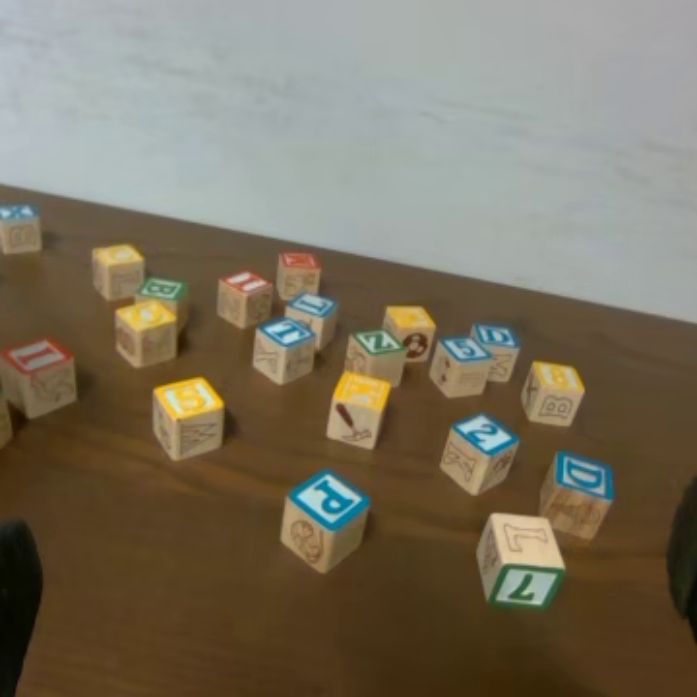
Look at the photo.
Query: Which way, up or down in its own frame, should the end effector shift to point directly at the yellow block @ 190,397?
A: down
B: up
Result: A
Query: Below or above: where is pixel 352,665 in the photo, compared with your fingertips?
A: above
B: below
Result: B
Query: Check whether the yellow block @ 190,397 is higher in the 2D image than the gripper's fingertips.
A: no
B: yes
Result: B
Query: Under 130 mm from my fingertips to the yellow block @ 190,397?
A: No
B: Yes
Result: A
